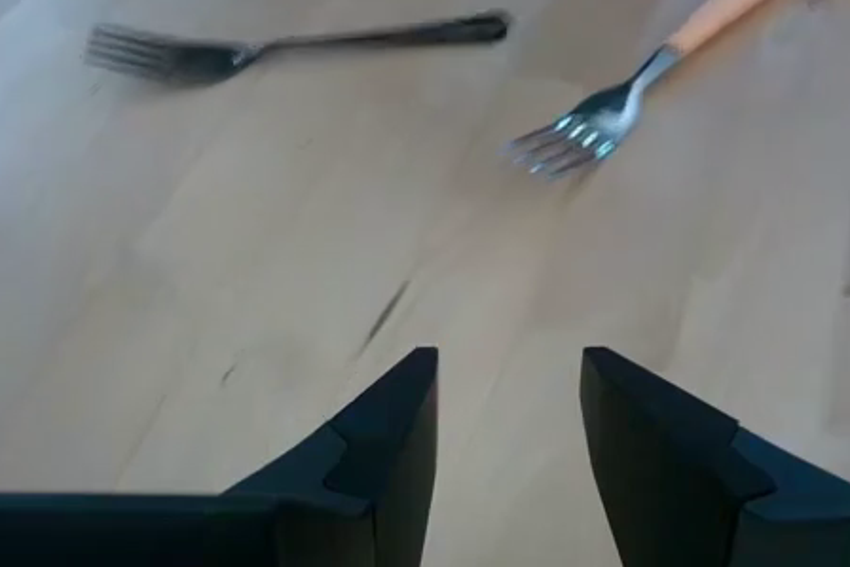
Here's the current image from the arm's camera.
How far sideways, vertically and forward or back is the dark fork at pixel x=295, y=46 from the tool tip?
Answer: 3.1 inches to the left, then 2.1 inches up, then 7.3 inches forward.
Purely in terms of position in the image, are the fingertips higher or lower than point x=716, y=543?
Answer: Higher.
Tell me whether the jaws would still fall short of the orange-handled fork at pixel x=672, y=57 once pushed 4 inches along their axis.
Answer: Yes.
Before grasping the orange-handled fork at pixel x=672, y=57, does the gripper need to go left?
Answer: No.
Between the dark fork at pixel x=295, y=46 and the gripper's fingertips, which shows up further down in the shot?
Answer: The gripper's fingertips.
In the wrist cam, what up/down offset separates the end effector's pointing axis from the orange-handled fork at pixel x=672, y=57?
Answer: 2.0 inches up.
